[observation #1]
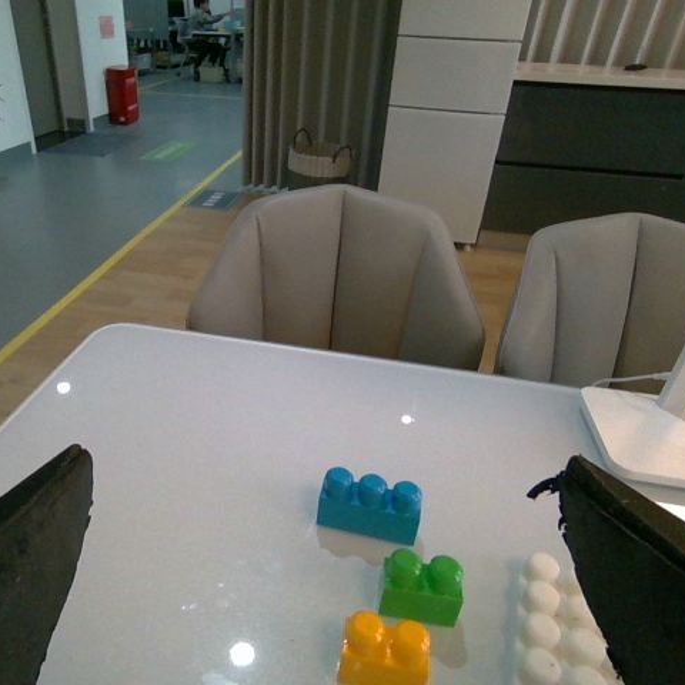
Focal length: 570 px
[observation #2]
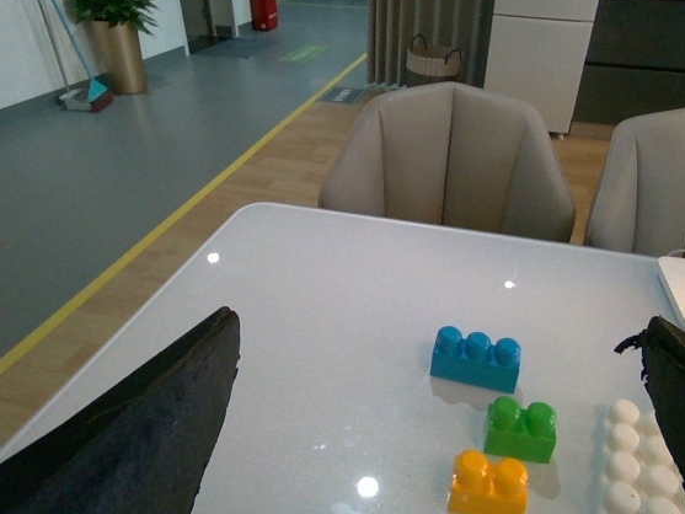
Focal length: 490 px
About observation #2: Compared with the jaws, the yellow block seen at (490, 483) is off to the right.
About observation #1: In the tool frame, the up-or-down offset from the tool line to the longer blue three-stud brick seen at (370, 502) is 30.8cm down.
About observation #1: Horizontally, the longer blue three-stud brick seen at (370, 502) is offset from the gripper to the right.
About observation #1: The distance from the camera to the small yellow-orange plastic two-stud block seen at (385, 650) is 39.2cm.
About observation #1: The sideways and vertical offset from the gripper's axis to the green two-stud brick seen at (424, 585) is 11.3cm to the right and 31.4cm down.
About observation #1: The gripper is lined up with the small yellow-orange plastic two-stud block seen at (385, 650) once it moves 7.2cm to the right and 30.6cm down.
